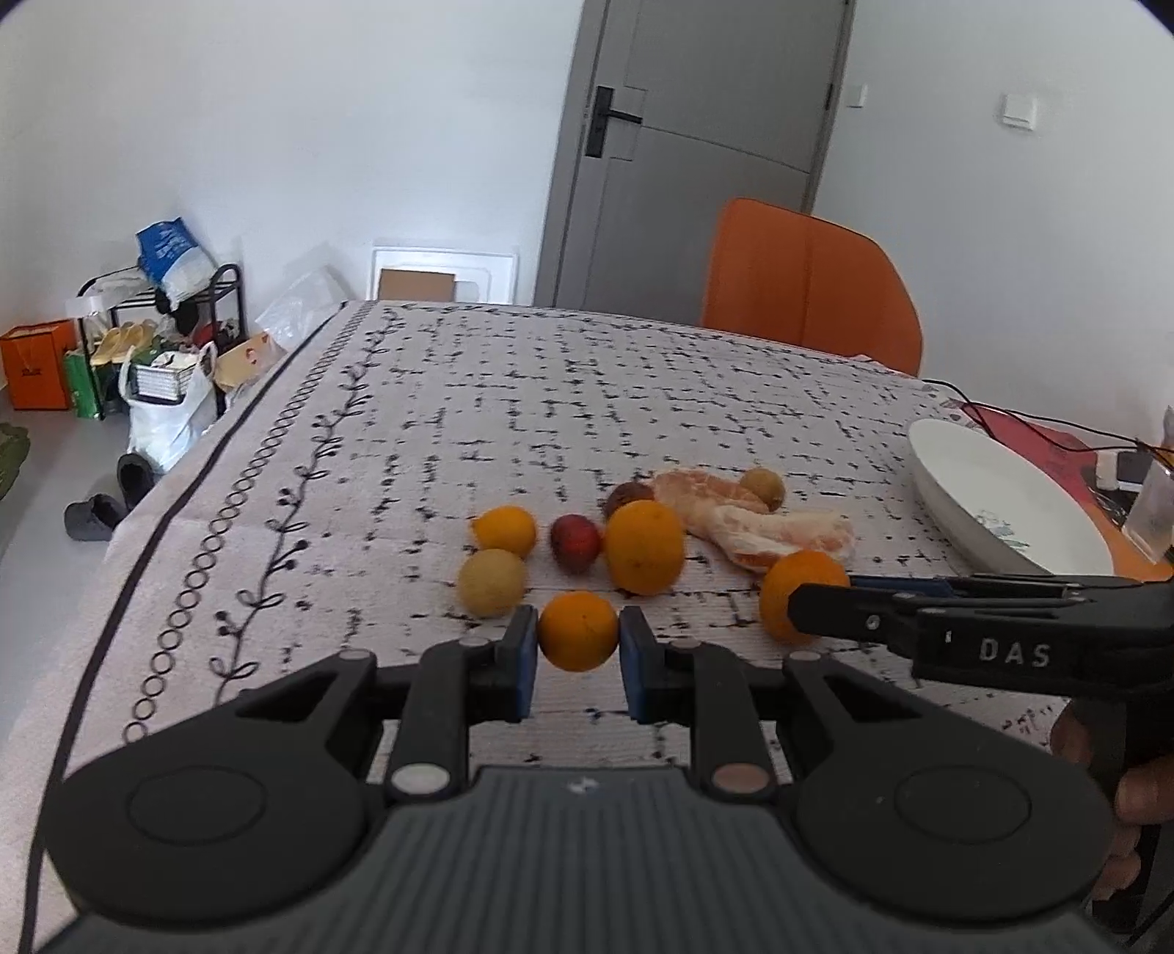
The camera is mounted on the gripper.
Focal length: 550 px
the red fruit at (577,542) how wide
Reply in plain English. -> 22 mm
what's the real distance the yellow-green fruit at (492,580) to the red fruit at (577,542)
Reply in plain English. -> Close to 42 mm.
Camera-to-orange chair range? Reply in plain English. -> Estimated at 834 mm.
